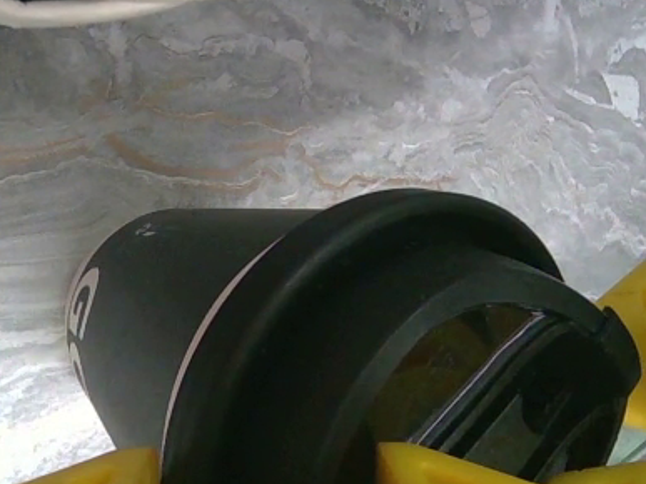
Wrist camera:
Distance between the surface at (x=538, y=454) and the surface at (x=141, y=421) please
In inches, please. approx. 2.7 in
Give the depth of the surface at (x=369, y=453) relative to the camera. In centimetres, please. approx. 9.2 cm
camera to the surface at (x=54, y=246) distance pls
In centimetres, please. approx. 17.7 cm
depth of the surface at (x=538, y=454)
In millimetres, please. approx. 116 mm
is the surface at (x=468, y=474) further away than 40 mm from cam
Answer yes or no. yes
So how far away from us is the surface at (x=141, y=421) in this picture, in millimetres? approx. 112 mm
